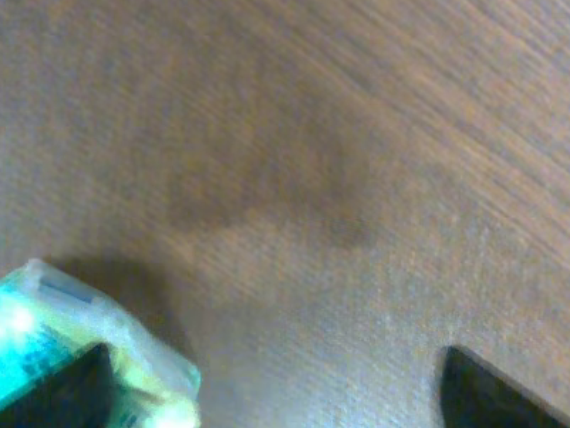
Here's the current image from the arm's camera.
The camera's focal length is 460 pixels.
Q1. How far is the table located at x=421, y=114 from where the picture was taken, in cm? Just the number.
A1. 12.8

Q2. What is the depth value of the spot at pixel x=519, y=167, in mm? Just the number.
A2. 134

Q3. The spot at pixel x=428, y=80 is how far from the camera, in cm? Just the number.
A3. 12.7

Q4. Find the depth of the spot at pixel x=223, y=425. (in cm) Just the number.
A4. 12.7

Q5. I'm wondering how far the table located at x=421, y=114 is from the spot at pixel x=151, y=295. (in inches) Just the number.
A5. 3.5

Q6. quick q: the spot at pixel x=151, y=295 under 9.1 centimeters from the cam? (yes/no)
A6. no

